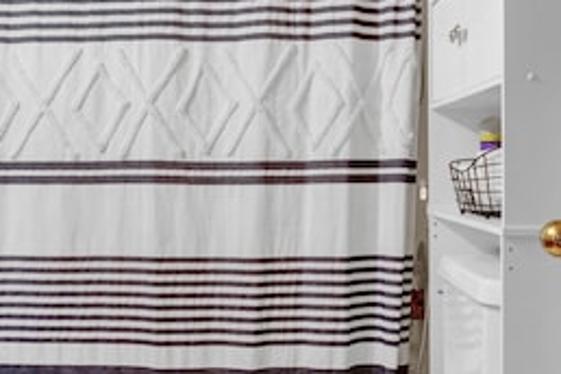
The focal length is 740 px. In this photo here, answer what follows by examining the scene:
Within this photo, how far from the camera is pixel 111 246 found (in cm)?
223

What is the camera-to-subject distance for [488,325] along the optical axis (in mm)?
1524

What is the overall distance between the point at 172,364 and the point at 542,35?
1.42 m

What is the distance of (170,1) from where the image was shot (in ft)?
7.23

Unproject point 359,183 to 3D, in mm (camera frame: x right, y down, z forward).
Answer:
(232, -11, 2218)

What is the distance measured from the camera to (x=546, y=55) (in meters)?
1.36

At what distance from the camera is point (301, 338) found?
7.31ft

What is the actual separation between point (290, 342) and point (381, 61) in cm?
87

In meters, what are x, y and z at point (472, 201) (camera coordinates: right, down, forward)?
(0.42, 0.03, 1.66)

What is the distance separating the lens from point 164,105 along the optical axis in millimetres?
2205

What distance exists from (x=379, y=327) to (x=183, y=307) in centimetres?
58

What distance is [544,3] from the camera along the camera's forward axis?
4.46 ft

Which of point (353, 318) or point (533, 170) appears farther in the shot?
point (353, 318)

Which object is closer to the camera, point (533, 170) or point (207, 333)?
point (533, 170)

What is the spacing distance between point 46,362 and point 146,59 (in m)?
0.96

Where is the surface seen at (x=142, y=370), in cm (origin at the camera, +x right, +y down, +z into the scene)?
(-42, 55, 223)

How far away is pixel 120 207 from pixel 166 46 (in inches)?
19.7

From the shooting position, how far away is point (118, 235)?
7.30 feet

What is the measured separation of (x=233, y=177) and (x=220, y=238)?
19 cm

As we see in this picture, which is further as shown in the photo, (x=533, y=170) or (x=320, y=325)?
(x=320, y=325)

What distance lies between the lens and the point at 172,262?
2.23m
